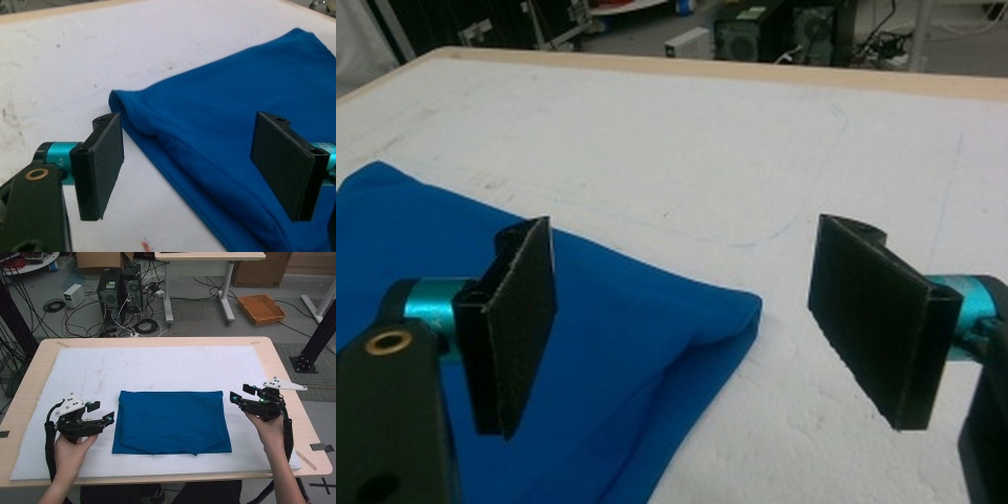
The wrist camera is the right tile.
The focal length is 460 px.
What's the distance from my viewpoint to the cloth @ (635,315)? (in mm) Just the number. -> 219
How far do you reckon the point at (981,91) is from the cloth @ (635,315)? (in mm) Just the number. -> 304
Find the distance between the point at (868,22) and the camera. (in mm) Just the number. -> 1960
